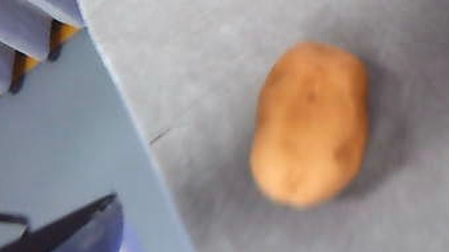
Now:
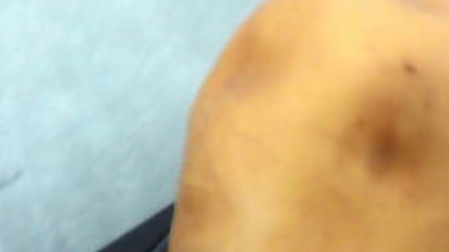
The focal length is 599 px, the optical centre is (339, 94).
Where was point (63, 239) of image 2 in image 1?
[192, 158]
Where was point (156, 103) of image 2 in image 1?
[238, 83]
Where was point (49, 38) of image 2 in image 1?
[185, 57]
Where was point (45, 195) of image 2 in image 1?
[183, 137]
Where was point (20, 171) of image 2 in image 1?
[171, 126]
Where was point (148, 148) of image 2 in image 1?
[234, 106]
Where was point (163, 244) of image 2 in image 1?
on the gripper
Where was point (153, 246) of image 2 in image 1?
on the gripper
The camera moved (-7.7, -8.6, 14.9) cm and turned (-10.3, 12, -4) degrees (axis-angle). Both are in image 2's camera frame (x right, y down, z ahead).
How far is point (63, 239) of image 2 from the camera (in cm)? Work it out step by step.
In image 1: (192, 158)
Lens distortion: small
With the camera's turn undone = (192, 158) rotated by (10.3, -12, 4) degrees = (49, 35)
Parallax in y = 35 - 239 = -204 px
Pixels from centre = 35 - 94 = -59 px
Depth = (focal length * move down - pixels from centre * move ahead) / parallax = (599 * (-8.6) - (-59) * 14.9) / (-204) = (-5151.4 - (-879.1)) / (-204) = -4272.3 / (-204) = 20.9 cm
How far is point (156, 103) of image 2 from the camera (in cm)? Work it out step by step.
In image 1: (238, 83)
Lens distortion: small
With the camera's turn undone = (238, 83) rotated by (10.3, -12, 4) degrees = (103, -43)
Parallax in y = -43 - 103 = -146 px
Pixels from centre = -43 - 94 = -137 px
Depth = (focal length * move down - pixels from centre * move ahead) / parallax = (599 * (-8.6) - (-137) * 14.9) / (-146) = (-5151.4 - (-2041.3)) / (-146) = -3110.1 / (-146) = 21.3 cm
